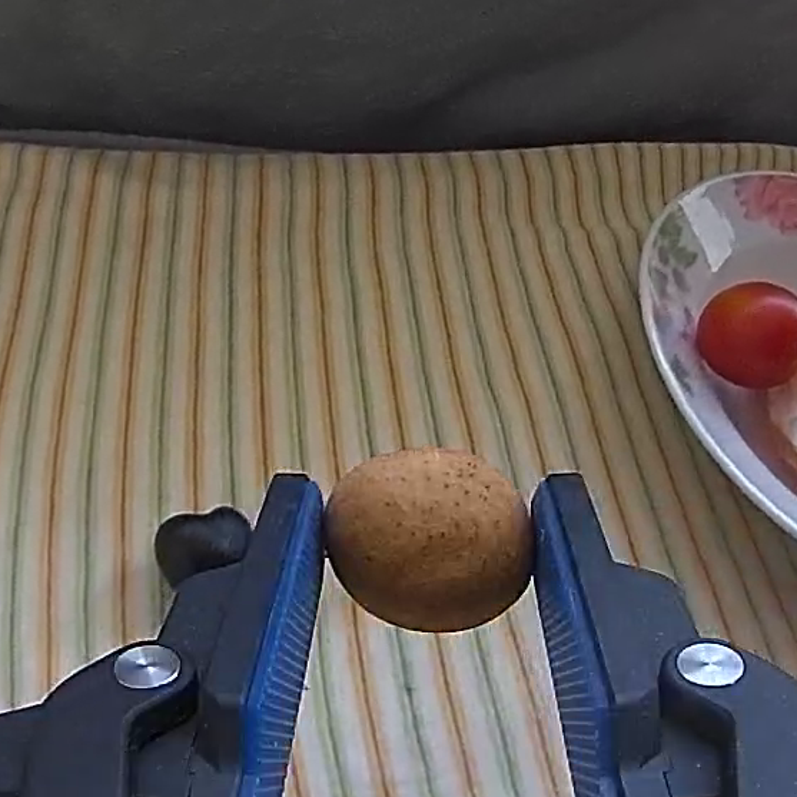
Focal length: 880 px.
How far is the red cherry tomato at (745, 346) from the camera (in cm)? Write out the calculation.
True size ≈ 3.1 cm
Edge pixels: (728, 381), (776, 285)
Size in the image = √((776 − 728)² + (381 − 285)²) = 107 px
Distance = focal length × true size / size in the image = 880 × 3.1 / 107 = 25.5 cm
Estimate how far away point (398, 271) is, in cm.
27.9
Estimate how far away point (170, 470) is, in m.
0.214
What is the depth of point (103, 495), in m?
0.203
